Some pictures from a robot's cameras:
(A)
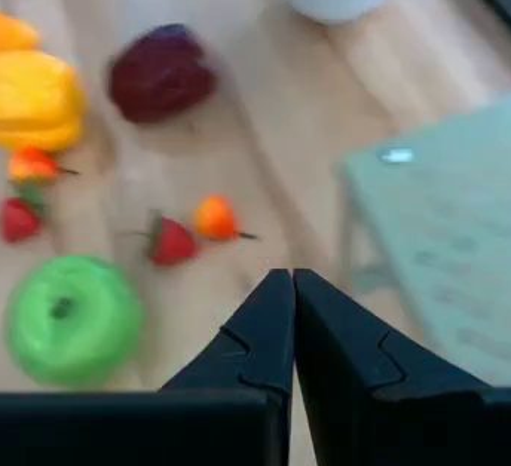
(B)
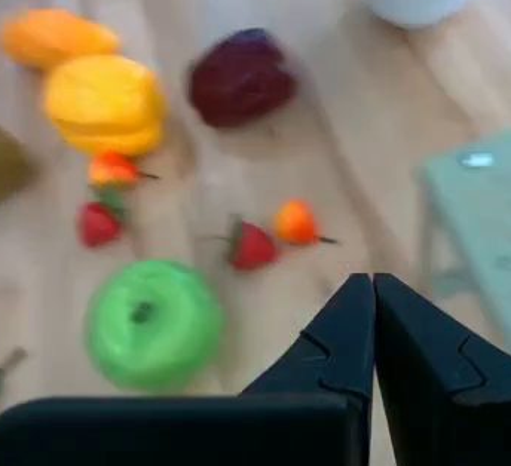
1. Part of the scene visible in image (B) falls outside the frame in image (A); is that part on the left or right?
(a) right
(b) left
b
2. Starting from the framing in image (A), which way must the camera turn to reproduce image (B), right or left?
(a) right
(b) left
b
